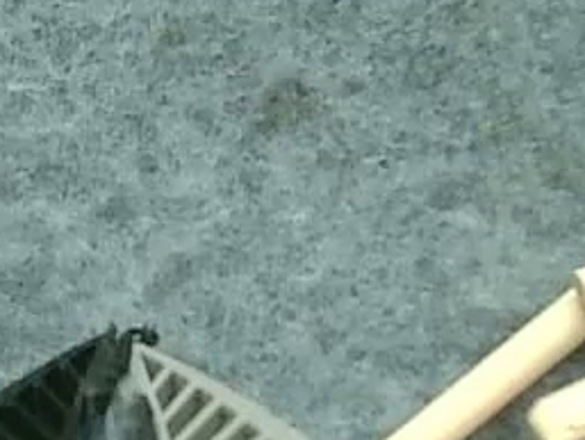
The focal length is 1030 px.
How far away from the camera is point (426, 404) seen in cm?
13.0

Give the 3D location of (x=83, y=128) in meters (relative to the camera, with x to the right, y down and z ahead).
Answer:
(-0.027, -0.012, 0.132)

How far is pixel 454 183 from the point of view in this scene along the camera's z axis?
0.13 metres

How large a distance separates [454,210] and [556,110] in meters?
0.02

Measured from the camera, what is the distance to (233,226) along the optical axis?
131 millimetres

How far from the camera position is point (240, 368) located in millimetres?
130

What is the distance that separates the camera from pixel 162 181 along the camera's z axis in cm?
13.1

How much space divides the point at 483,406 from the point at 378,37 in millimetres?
47

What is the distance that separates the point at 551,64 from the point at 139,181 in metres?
0.05

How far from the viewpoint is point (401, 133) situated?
0.433ft

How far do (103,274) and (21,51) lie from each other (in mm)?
32

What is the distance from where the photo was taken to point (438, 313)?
0.13 m

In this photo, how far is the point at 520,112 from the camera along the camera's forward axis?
132mm

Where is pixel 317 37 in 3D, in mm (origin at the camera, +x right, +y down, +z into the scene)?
(3, -23, 133)

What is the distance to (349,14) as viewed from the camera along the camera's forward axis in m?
0.13

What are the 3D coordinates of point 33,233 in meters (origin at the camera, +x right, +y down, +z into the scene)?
(-0.034, 0.002, 0.131)
